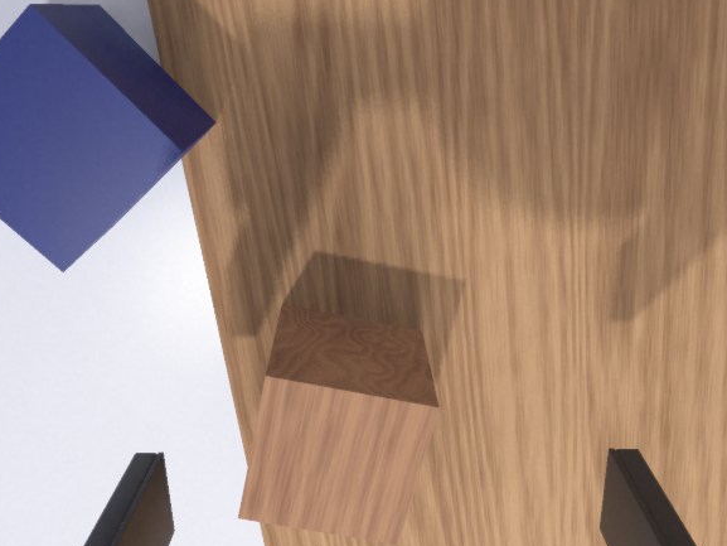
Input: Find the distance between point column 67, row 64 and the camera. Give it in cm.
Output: 11.0cm
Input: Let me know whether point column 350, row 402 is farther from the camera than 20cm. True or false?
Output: False
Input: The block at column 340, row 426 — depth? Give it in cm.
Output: 13.2cm
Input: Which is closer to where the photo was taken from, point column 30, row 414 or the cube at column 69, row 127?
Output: The cube at column 69, row 127
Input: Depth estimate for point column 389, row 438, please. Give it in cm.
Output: 13.3cm
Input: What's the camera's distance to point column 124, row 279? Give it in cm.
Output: 15.7cm
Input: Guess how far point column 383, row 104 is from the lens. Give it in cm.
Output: 14.3cm
